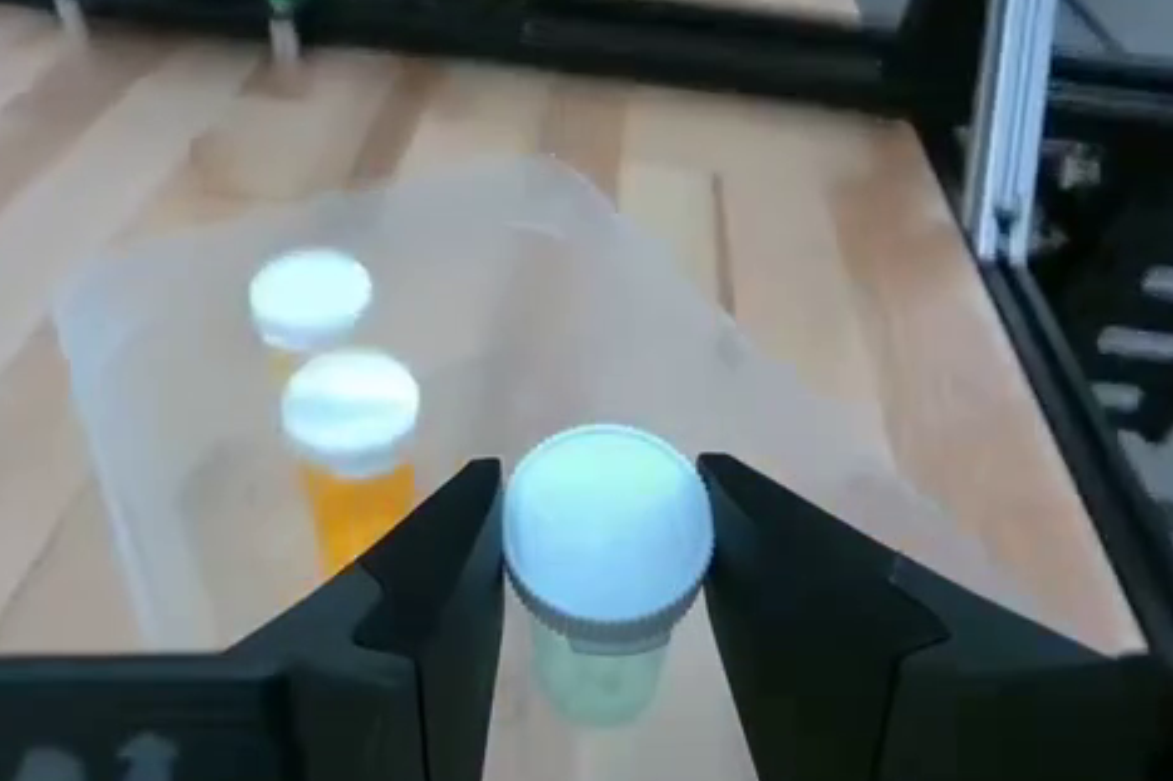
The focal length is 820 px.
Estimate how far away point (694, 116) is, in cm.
38.5
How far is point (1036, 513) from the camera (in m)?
0.229
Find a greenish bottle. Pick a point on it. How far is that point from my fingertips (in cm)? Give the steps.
Where the fingertips would meet: pixel (597, 495), depth ≈ 11.0 cm
Greenish bottle: pixel (596, 551), depth ≈ 9.2 cm
Ahead = object depth − fingertip depth = 9.2 − 11.0 = -1.8 cm
Right of the fingertips ≈ -0.2 cm
Down from the fingertips ≈ 0.3 cm
Distance = √(ahead² + right² + down²) = √((-1.8)² + (-0.2)² + 0.3²) = 1.8 cm
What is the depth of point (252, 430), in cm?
22.9
